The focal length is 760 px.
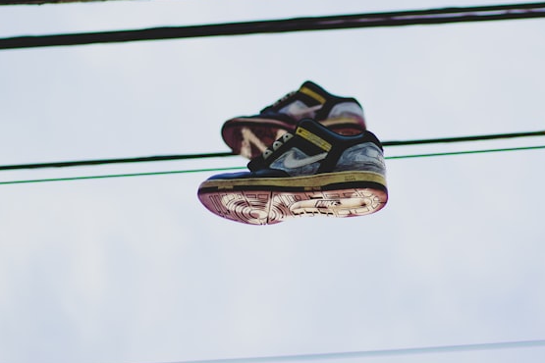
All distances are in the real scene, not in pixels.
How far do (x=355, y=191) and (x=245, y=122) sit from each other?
0.84m

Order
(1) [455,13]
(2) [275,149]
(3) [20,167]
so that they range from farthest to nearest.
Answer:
(2) [275,149] > (3) [20,167] > (1) [455,13]

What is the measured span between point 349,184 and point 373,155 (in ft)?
0.82

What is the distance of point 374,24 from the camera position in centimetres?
241

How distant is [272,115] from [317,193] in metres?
0.78

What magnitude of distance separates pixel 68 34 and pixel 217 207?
142 cm

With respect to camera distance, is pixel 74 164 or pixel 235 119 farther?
pixel 235 119

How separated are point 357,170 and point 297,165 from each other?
0.37m

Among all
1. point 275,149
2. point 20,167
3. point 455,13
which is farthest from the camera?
point 275,149

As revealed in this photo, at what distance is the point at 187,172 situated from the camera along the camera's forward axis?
3506 millimetres

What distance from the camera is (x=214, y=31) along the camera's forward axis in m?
2.39

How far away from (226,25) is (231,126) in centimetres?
155

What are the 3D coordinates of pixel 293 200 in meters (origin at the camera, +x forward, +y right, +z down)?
(3.55, 0.10, 0.09)

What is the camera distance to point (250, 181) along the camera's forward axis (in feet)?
11.5

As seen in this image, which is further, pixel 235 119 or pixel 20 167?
pixel 235 119

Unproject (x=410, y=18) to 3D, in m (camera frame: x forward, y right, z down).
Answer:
(2.38, 0.44, -0.52)

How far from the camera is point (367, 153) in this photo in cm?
354

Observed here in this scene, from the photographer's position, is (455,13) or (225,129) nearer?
(455,13)

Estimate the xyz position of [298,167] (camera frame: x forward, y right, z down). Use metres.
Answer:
(3.65, 0.12, -0.07)

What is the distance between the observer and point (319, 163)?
363 cm

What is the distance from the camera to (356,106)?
4345mm

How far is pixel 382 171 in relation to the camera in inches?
136

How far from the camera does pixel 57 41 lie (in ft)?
8.02
